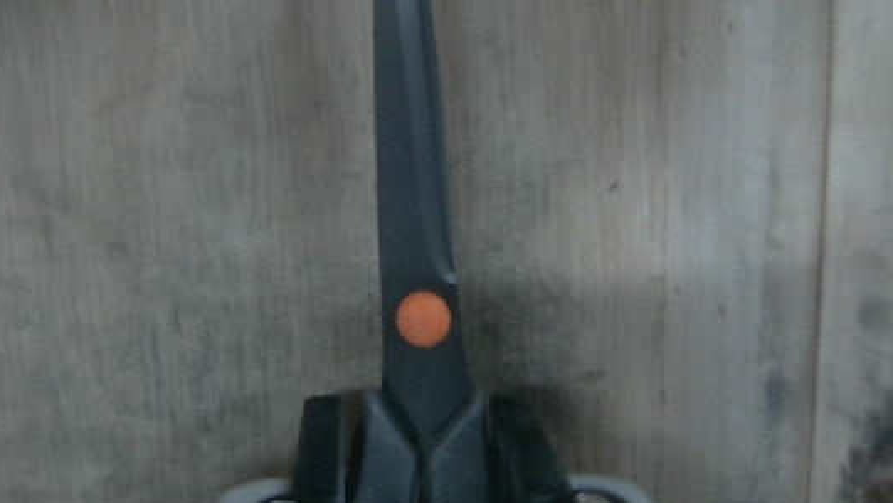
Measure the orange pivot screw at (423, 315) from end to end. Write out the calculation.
Real size ~ 1.1 cm
Edges: (423, 290), (423, 347)
Apparent size = 347 - 290 = 57 px
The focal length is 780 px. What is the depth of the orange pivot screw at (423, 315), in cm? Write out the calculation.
Depth = focal length * real size / apparent size = 780 * 1.1 / 57 = 15.1 cm
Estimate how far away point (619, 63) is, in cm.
16.0
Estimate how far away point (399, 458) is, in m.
0.144
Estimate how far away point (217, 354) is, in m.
0.165
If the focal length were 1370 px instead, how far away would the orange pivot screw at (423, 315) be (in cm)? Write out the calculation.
Depth = focal length * real size / apparent size = 1370 * 1.1 / 57 = 26.4 cm
